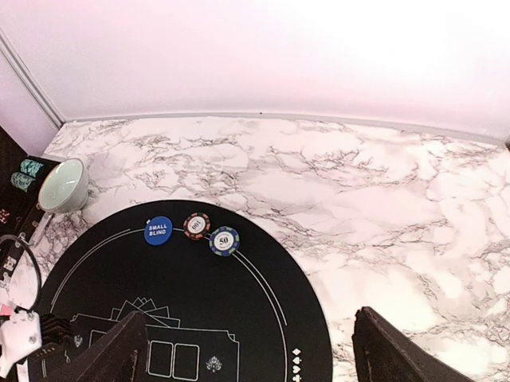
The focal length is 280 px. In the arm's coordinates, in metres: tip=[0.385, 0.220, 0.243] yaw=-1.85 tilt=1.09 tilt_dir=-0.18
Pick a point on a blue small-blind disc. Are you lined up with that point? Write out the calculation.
Blue small-blind disc: at (158, 230)
Going straight down, the gripper lands at: (288, 349)
Gap right in the image ≈ -0.183 m
Gap up in the image ≈ 0.174 m
Image right, in the arm's axes = (cos(yaw), sin(yaw)) = (cos(-1.85), sin(-1.85)) = (-0.276, -0.961)
Image up, in the arm's axes = (-sin(yaw), cos(yaw)) = (0.961, -0.276)
Move = gap right × image right + gap up × image up = -0.183 × (-0.276, -0.961) + 0.174 × (0.961, -0.276) = (0.218, 0.128) m
Goal = tip + move = (0.385, 0.220) + (0.218, 0.128) = (0.603, 0.348) m
Length of the move = √(0.218² + 0.128²) = 0.253 m
Lined up (within 0.02 m)? 0.253 ≥ 0.02, so no
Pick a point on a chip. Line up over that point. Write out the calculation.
Chip: at (224, 242)
Going straight down, the gripper lands at: (288, 349)
Gap right in the image ≈ -0.073 m
Gap up in the image ≈ 0.139 m
Image right, in the arm's axes = (cos(yaw), sin(yaw)) = (cos(-1.85), sin(-1.85)) = (-0.276, -0.961)
Image up, in the arm's axes = (-sin(yaw), cos(yaw)) = (0.961, -0.276)
Move = gap right × image right + gap up × image up = -0.073 × (-0.276, -0.961) + 0.139 × (0.961, -0.276) = (0.154, 0.032) m
Goal = tip + move = (0.385, 0.220) + (0.154, 0.032) = (0.539, 0.252) m
Length of the move = √(0.154² + 0.032²) = 0.157 m
Lined up before moving (within 0.02 m)? 0.157 ≥ 0.02, so no
